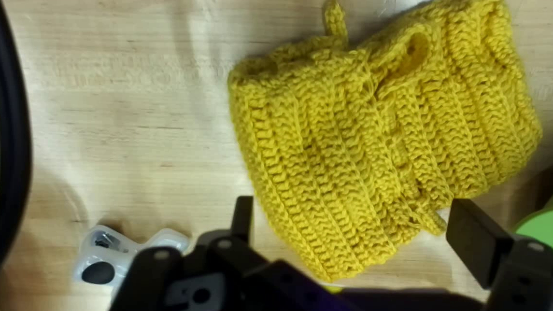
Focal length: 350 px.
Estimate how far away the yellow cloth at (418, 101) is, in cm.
22.9
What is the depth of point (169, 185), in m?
0.280
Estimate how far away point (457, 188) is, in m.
0.263
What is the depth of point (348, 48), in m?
0.235
